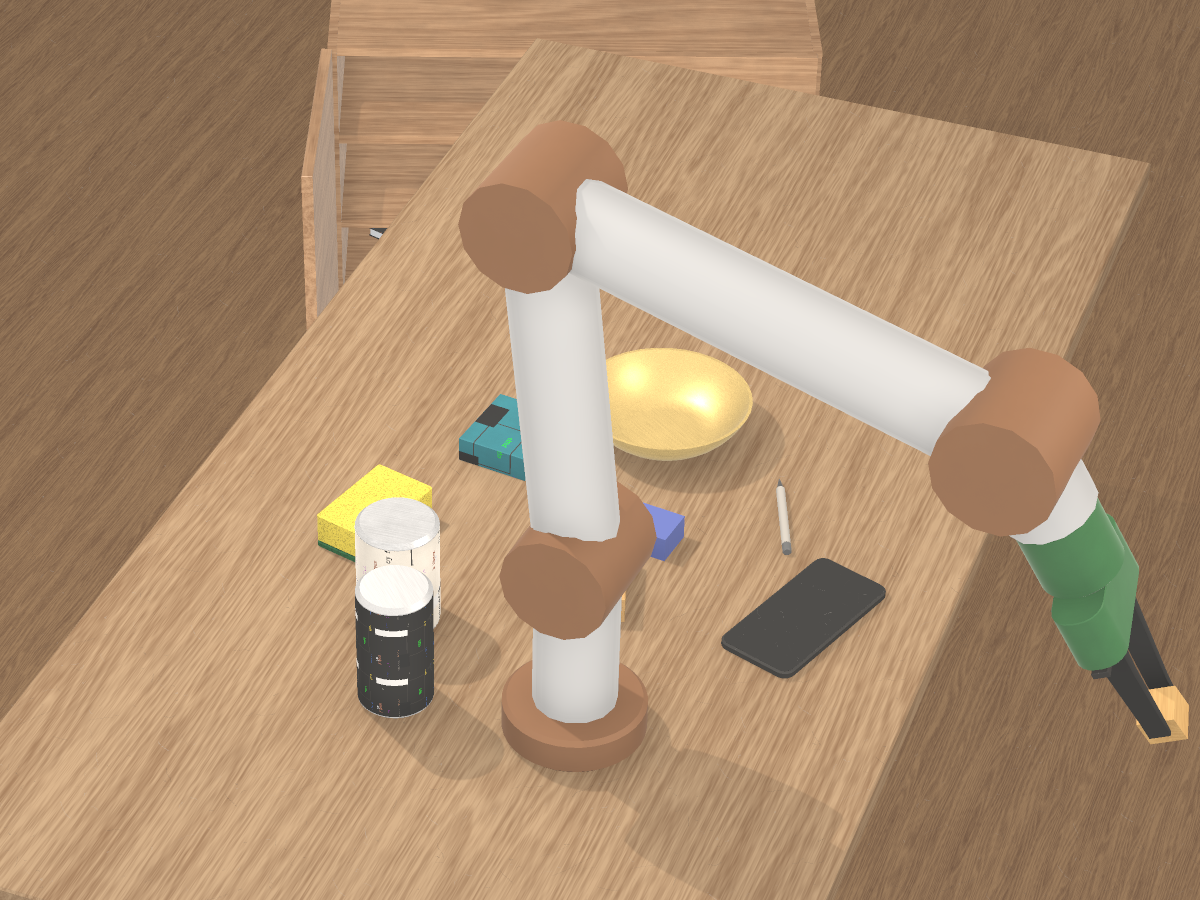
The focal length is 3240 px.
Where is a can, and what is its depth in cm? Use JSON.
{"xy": [394, 641], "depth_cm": 272.3}
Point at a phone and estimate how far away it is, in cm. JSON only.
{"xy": [803, 618], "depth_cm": 288.9}
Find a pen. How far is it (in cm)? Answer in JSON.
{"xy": [783, 519], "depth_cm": 300.3}
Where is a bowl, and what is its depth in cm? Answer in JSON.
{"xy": [674, 403], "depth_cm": 315.3}
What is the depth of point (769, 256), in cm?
337.5
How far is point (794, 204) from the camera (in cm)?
345.8
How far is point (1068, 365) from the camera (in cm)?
232.7
